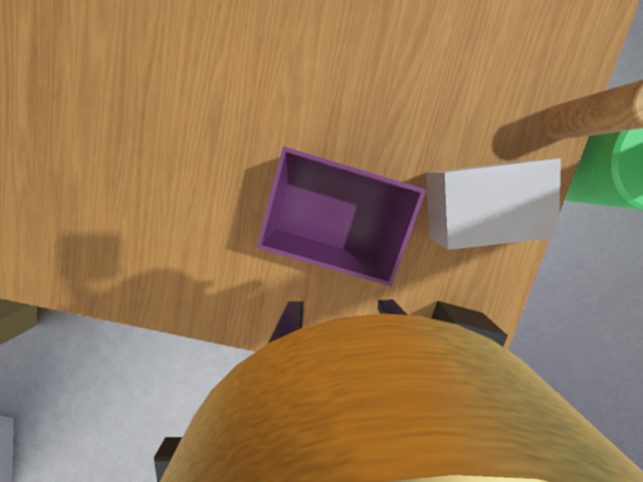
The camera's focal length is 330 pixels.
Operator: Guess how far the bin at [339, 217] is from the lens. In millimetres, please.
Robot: Roughly 286 mm.
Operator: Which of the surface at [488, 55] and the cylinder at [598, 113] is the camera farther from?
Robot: The surface at [488, 55].
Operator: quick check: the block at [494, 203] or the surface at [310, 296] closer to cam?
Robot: The block at [494, 203].
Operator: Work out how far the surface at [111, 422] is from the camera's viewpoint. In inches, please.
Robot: Roughly 57.2 in.
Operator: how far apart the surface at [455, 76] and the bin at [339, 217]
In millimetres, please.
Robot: Roughly 147 mm.
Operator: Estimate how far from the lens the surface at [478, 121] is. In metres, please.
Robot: Roughly 0.270 m.
